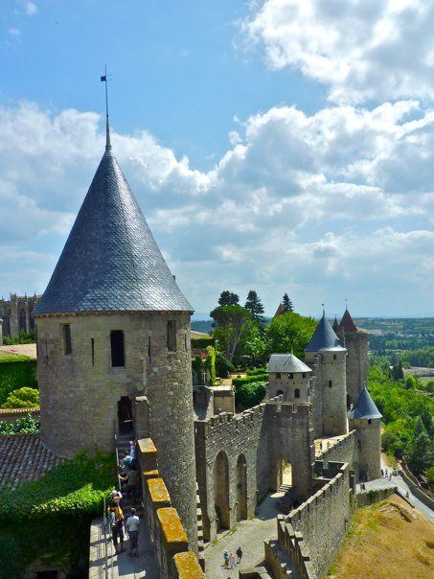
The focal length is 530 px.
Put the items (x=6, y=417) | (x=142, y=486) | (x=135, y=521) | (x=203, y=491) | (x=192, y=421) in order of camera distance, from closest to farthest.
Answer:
(x=135, y=521), (x=142, y=486), (x=192, y=421), (x=203, y=491), (x=6, y=417)

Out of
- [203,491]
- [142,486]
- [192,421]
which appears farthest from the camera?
[203,491]

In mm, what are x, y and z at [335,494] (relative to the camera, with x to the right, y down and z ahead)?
(6621, 11400, 29391)

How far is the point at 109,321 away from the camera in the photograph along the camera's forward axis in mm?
14883

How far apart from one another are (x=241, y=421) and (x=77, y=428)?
16019 mm

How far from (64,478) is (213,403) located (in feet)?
93.6

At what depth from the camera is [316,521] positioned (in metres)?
25.8

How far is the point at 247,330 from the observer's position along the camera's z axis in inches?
2660

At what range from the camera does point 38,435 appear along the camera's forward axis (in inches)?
659

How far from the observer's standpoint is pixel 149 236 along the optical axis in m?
17.2

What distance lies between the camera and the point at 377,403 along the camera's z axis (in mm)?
72688

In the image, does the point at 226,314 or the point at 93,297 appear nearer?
the point at 93,297

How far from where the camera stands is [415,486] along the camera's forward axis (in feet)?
158

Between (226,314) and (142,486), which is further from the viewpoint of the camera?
(226,314)

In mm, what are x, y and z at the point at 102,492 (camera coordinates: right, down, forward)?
(-2974, 5241, 13641)

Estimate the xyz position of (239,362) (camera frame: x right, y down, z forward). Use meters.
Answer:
(2.72, 9.05, 65.12)

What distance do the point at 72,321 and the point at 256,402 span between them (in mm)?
35578

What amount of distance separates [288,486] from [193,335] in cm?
3202

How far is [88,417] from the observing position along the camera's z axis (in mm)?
14844

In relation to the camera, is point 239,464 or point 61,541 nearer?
point 61,541

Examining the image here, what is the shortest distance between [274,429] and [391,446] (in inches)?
1209

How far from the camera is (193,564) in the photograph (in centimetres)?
831

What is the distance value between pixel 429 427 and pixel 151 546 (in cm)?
6486
